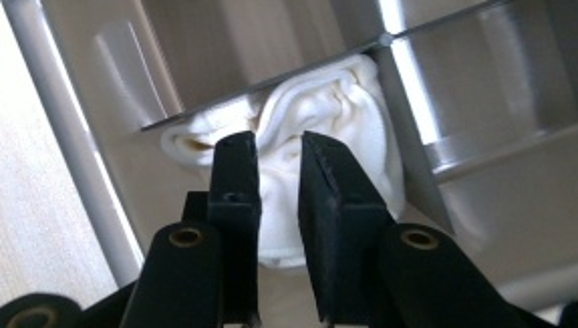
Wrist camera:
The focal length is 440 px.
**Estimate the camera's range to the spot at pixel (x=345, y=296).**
0.079 m

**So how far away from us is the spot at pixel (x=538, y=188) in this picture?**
0.149 m

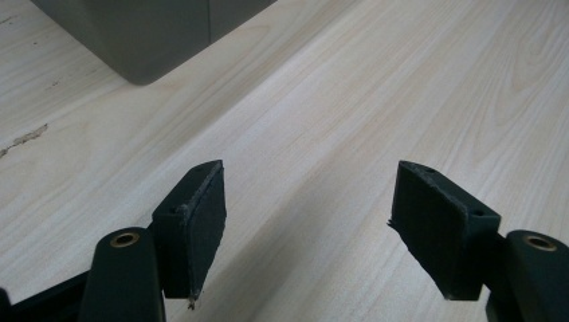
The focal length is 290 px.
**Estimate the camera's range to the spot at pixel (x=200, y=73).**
0.184 m

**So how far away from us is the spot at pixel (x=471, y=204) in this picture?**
0.071 m

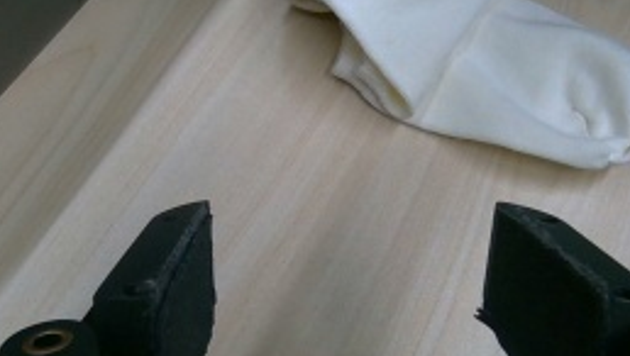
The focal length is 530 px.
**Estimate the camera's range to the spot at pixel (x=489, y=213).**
0.188 m

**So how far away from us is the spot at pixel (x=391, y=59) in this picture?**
0.190 m

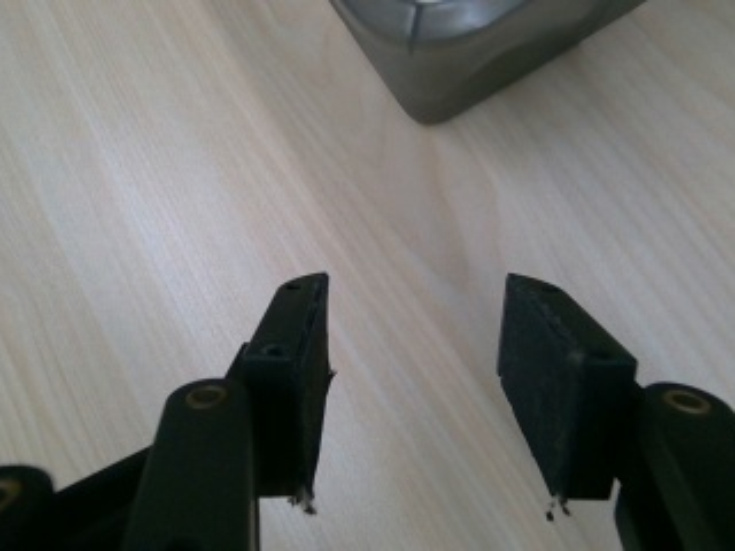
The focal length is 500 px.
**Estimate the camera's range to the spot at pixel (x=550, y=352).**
0.078 m

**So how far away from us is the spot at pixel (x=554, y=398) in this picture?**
0.077 m

